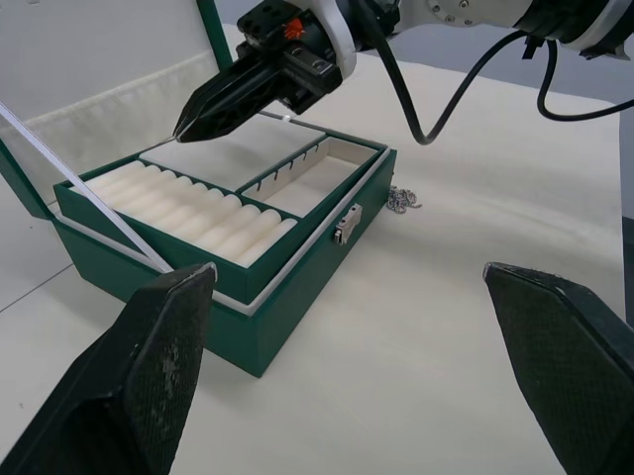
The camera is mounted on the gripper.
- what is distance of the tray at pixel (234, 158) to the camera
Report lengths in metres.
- 0.324 metres
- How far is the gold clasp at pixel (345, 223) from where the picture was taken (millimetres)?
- 271 millimetres
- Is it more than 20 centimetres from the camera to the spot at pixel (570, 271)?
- Yes
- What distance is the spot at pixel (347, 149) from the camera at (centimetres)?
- 36.7 centimetres
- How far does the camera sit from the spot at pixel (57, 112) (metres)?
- 0.270 metres
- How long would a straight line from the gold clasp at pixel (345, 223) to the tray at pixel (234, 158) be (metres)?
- 0.118 metres
